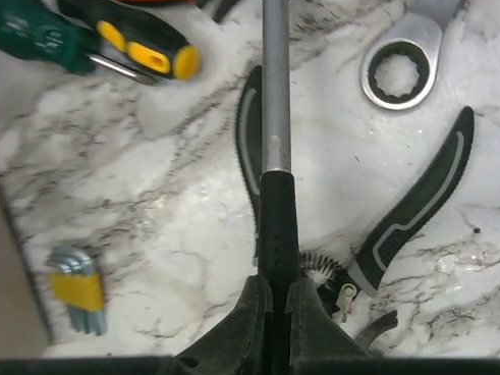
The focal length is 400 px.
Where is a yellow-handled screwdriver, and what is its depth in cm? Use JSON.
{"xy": [140, 35], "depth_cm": 19.5}
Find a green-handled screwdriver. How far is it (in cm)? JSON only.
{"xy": [12, 18], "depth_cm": 19.9}
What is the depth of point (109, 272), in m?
0.250
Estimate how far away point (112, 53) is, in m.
0.221
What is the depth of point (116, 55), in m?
0.221
